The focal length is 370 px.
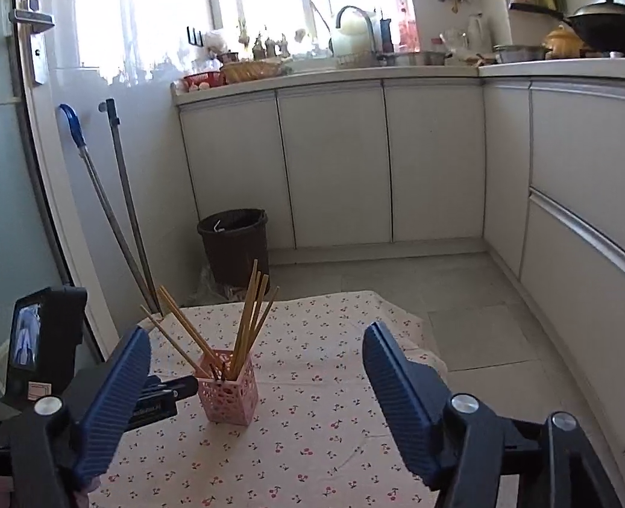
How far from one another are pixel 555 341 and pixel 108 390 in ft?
3.876

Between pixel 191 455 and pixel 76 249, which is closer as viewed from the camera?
pixel 191 455

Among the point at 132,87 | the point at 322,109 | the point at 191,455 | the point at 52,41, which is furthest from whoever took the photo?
the point at 322,109

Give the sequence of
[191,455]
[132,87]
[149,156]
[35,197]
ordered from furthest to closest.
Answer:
[149,156] > [132,87] > [35,197] > [191,455]

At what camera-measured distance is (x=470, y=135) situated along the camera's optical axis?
1.307 metres

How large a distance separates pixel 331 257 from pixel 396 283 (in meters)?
0.318

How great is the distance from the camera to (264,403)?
1.870ft

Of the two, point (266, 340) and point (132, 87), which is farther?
point (132, 87)

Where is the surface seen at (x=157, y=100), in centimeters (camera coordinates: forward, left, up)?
(117.1, 54.8, 55.3)

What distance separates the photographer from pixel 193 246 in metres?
1.468

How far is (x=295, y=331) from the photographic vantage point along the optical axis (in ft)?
2.424

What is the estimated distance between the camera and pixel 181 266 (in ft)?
4.382

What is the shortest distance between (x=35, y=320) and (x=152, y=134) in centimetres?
113.1

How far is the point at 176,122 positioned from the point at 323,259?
0.834 metres

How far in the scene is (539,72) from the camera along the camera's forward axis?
2.497ft

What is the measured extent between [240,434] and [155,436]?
136 mm

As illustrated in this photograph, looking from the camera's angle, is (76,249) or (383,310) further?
(383,310)

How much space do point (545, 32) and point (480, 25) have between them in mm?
343

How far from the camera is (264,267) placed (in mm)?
1395

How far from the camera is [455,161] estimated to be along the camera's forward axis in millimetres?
1358

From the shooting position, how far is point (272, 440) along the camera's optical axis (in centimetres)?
49.5

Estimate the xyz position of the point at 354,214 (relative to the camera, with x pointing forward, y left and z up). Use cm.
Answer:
(148.6, -17.1, 15.6)

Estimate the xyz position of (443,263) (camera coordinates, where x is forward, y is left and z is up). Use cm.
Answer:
(149.0, -55.3, -4.4)
